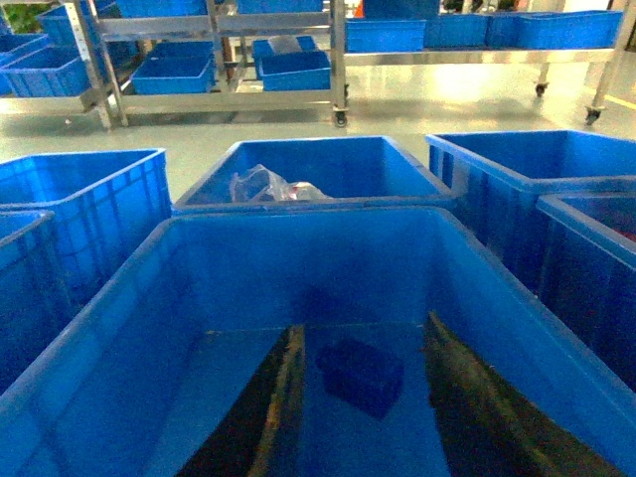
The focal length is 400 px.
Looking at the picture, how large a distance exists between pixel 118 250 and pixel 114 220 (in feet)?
0.172

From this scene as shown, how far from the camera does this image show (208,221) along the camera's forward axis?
455 mm

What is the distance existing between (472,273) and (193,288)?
1.029 ft

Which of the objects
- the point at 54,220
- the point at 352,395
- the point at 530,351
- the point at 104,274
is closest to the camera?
the point at 530,351

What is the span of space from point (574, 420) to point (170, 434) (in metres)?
0.329

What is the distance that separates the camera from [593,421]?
8.08 inches

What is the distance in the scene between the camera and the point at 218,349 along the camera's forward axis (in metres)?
0.477

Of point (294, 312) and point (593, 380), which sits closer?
point (593, 380)

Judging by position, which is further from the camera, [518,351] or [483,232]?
[483,232]

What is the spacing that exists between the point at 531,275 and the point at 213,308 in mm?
401

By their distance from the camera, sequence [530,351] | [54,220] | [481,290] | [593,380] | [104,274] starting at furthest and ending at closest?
[104,274], [54,220], [481,290], [530,351], [593,380]

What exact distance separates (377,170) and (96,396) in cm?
74.4

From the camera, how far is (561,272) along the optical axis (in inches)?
17.32

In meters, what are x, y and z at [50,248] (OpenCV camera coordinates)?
(-0.334, 0.000, 0.483)

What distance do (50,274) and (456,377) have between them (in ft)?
1.773

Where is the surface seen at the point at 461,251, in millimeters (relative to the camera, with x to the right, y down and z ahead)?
(126, 3, 376)

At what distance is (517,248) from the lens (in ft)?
1.734

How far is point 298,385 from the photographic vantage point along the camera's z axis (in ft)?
0.289

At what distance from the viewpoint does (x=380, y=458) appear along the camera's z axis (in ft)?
1.133

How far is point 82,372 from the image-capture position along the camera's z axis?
25.8 cm

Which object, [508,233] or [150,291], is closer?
[150,291]

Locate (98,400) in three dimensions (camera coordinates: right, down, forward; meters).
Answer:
(-0.155, 0.104, 0.273)

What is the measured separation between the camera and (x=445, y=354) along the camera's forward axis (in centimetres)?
8.6
